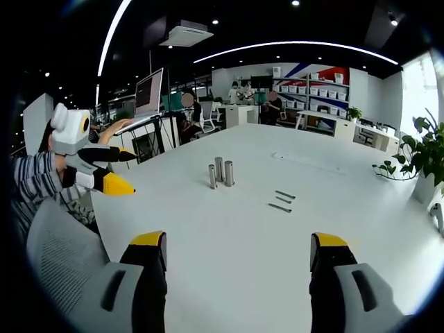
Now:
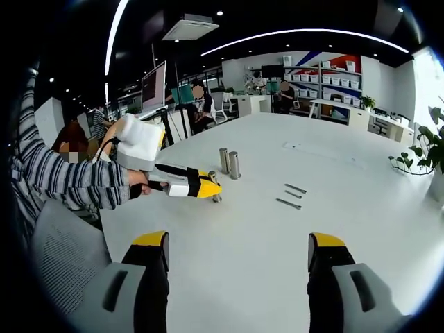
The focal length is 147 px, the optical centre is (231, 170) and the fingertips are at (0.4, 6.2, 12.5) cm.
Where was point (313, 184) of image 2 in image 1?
[302, 191]
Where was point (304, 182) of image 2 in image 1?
[294, 188]
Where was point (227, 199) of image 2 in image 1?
[221, 204]
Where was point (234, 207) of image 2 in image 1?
[228, 211]
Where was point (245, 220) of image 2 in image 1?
[240, 223]
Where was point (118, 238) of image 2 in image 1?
[114, 242]
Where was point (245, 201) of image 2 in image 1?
[240, 206]
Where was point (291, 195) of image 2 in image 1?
[281, 201]
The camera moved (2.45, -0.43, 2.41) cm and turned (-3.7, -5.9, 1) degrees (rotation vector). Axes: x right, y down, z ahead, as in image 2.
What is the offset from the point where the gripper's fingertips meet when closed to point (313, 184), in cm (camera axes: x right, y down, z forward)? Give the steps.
Match in image 1: (302, 191)
Lens distortion: too large to triangulate
Depth by eye: about 29.7 cm
Right of the camera: about 18.9 cm
Down from the camera: about 3.4 cm
Offset = (right, down, depth) - fingertips = (18.9, 3.4, 29.7) - (0.4, 6.2, 12.5) = (18.5, -2.8, 17.2) cm
Would the fingertips close on that exact spot? no
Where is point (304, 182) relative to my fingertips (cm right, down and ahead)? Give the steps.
Match in image 1: (294, 188)
Lens distortion: small
With the camera's turn undone = (294, 188) rotated by (3.7, 5.9, -1) degrees = (313, 178)
Parallax in x = 313 - 304 = 9 px, too small to triangulate
Depth by eye: about 30.9 cm
Right of the camera: about 17.0 cm
Down from the camera: about 2.8 cm
Offset = (right, down, depth) - fingertips = (17.0, 2.8, 30.9) - (0.4, 6.2, 12.5) = (16.6, -3.4, 18.4) cm
Would the fingertips close on that exact spot? no
